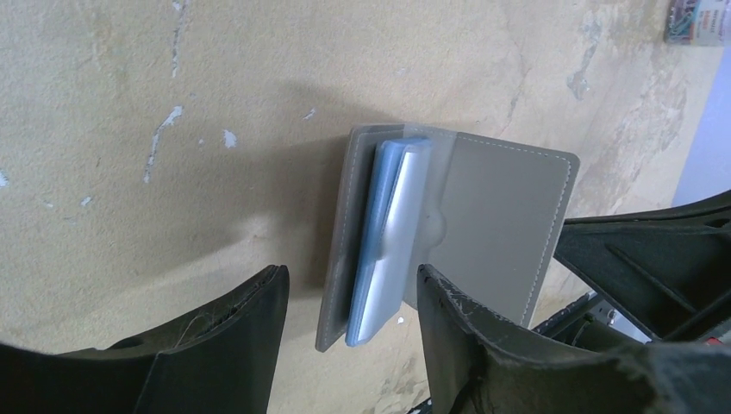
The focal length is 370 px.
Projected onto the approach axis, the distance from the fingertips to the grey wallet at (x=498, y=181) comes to 4.9 cm.
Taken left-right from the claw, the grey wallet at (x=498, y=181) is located 6.9 cm to the right.
